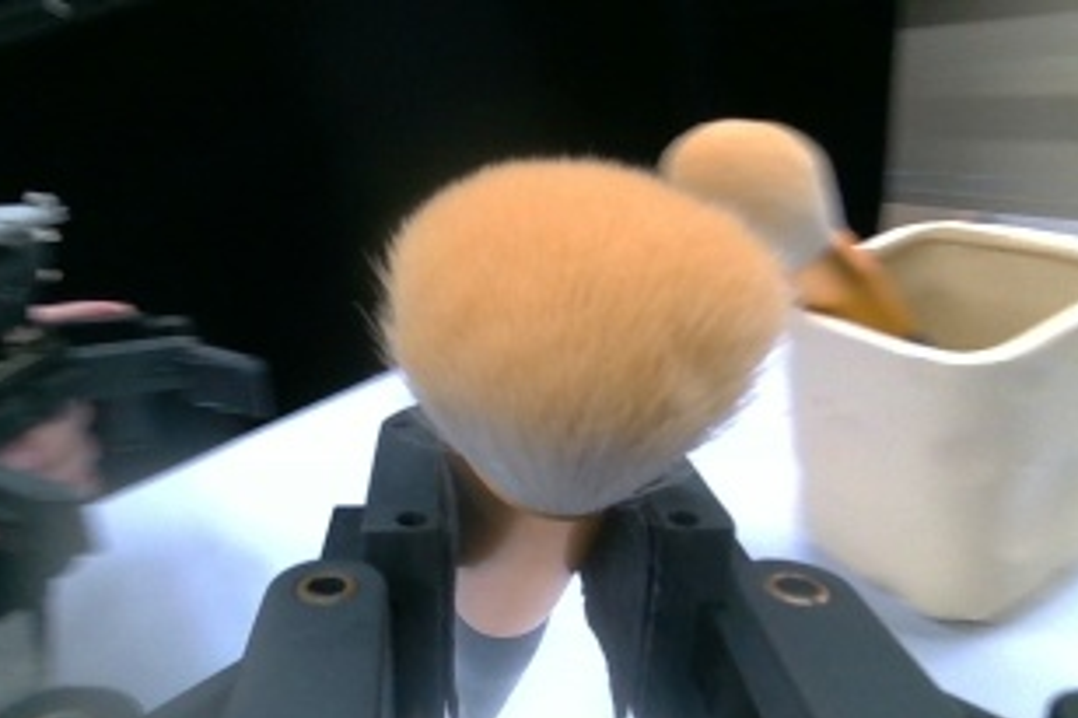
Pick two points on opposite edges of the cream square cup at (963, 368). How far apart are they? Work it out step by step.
Actual span ≈ 12.9 cm
Endpoints: (905, 595), (1000, 225)
Span in the image = √((1000 - 905)² + (595 - 225)²) = 382 px
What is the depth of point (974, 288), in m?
0.27
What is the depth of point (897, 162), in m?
1.48
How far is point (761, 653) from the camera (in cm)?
6.5
